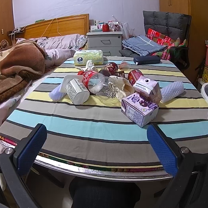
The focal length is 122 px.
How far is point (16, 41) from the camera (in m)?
1.57
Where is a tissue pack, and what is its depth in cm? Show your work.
Position in the image: (88, 57)
Endpoints: (73, 58), (103, 56)
Apparent size = √((103 − 73)² + (58 − 56)²) = 30 px
Real size ≈ 13.5 cm
Depth = focal length × real size ÷ apparent size = 122 × 13.5 ÷ 30 = 54.9 cm
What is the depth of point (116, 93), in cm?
31.5
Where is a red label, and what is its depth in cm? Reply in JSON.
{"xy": [87, 79], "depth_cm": 33.0}
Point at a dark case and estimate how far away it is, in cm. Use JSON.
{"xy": [146, 59], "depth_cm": 53.0}
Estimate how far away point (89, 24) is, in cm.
150.4
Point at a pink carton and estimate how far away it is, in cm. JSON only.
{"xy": [147, 87], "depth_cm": 24.1}
